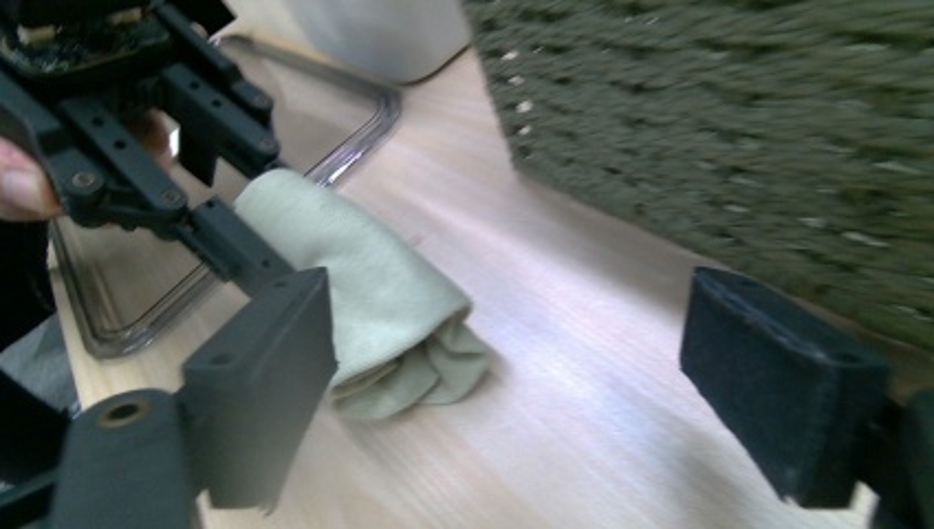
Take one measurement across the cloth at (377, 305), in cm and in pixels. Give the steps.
Real size ~ 8.0 cm
Edge pixels: (316, 184), (426, 402)
Size in pixels = sqrt((426 - 316)**2 + (402 - 184)**2) = 244 px
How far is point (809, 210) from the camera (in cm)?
11.3
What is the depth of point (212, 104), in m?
0.18
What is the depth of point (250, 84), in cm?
19.3
